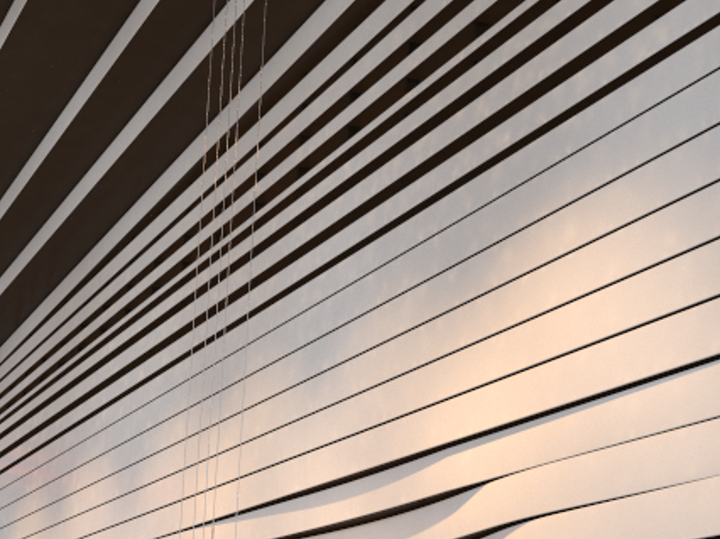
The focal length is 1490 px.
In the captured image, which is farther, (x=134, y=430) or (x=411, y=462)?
(x=134, y=430)

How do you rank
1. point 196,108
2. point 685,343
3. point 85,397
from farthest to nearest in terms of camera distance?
point 85,397 > point 196,108 > point 685,343

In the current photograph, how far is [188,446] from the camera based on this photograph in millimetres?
8453

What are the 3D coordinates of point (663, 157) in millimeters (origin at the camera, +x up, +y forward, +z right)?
(344, 4928, 950)

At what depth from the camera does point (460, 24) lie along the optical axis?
21.3 feet

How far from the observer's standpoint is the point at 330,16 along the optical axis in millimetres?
7622

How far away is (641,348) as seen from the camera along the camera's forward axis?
15.9 ft

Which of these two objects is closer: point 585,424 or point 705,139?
point 705,139

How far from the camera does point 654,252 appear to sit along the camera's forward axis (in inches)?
192

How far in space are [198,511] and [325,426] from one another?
161cm

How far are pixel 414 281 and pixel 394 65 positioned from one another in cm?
137

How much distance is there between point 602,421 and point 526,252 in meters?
0.82

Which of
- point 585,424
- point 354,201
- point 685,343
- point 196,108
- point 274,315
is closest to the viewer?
point 685,343

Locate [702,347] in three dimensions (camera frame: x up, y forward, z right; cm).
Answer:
(-24, 457, 101)

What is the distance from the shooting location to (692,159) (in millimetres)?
4794

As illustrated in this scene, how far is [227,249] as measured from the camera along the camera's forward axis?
8668 mm

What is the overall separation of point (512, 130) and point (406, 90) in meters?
1.20

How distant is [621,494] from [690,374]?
1.49 ft

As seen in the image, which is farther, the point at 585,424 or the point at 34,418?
the point at 34,418

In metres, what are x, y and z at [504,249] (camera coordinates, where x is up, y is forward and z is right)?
(0.07, 5.70, 0.53)

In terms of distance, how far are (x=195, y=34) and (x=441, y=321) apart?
3.17 metres

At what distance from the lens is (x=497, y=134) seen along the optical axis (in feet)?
19.4

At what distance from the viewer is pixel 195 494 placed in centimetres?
826
